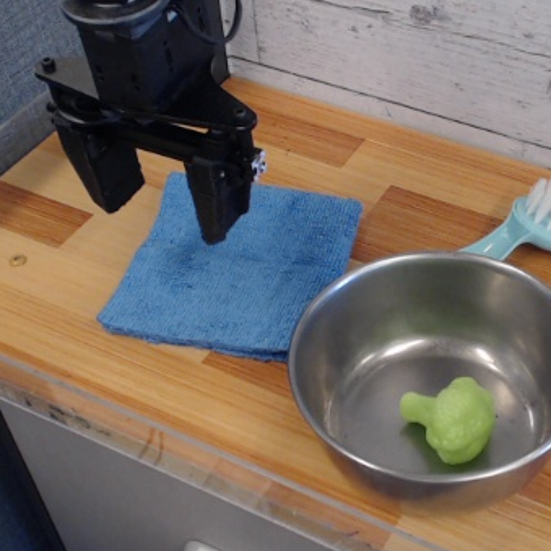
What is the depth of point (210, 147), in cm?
39.5
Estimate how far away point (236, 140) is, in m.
0.39
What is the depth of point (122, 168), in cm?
44.5
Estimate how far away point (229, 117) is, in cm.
38.5
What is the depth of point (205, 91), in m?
0.40
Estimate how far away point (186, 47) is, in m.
0.39
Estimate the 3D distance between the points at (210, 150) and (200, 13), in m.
0.06
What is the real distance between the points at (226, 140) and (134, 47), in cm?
5.0
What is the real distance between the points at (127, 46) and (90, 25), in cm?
1.6
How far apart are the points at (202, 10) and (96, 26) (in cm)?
5.4
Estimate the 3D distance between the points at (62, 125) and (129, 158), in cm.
4.0
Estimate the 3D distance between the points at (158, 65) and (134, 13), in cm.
2.9
